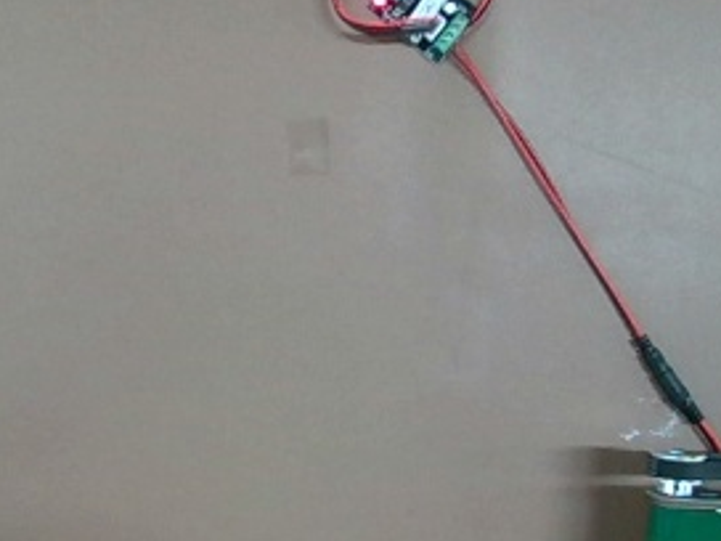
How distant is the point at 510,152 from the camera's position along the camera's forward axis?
0.591 meters

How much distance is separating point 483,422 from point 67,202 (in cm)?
26.4

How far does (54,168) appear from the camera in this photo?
0.559 m

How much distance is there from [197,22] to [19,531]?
11.80 inches

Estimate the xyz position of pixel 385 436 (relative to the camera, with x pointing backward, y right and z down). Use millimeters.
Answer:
(-583, 13, 95)

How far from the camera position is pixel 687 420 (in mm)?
603

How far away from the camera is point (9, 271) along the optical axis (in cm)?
55.6

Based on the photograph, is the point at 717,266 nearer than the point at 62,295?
No

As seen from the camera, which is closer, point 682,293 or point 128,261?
point 128,261

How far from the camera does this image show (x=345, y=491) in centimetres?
58.1

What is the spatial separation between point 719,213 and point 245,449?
29.9cm

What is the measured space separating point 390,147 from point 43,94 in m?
0.192

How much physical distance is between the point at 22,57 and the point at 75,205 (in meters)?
0.084

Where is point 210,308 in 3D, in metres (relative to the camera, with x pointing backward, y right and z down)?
(-0.570, -0.084, 0.022)

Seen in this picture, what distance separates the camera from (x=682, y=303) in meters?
0.605

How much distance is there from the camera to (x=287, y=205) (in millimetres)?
576

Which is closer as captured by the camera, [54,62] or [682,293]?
[54,62]

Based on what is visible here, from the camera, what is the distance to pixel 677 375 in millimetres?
604

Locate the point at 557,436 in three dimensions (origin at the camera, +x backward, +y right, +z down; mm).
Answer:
(-596, 112, 96)

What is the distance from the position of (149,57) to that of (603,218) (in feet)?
0.874

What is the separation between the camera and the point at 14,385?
556 millimetres
